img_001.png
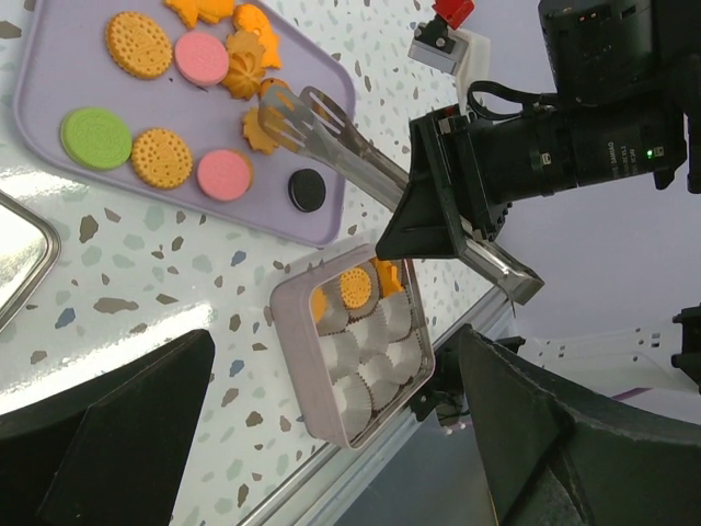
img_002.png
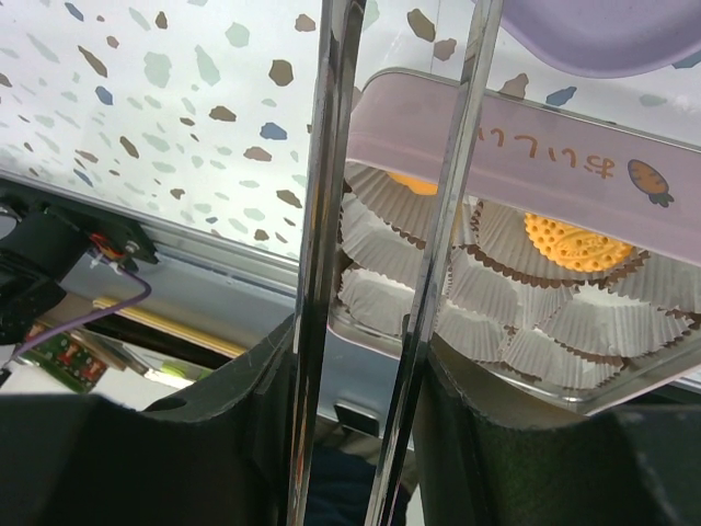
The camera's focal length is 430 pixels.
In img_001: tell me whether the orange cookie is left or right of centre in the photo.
left

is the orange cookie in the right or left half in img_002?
right

